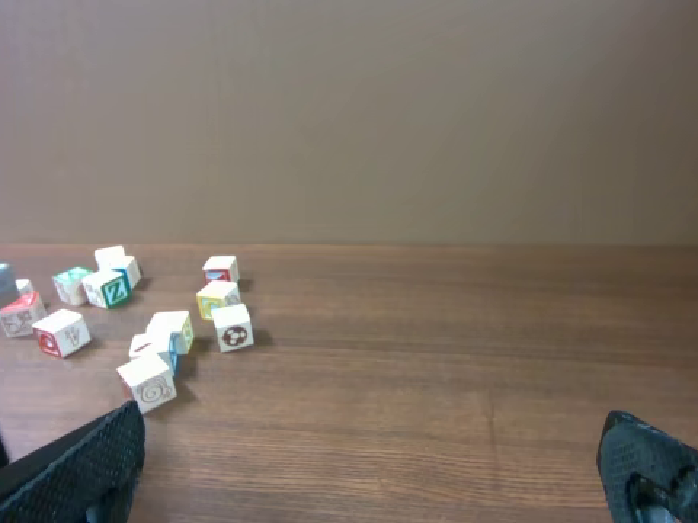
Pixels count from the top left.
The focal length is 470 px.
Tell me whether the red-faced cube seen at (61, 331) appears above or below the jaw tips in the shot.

above

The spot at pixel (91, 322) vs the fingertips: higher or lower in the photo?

higher

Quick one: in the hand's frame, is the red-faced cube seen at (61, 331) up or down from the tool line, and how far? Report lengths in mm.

162 down

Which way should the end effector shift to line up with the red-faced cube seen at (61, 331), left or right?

left

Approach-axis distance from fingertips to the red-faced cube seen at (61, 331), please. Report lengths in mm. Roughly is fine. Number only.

282

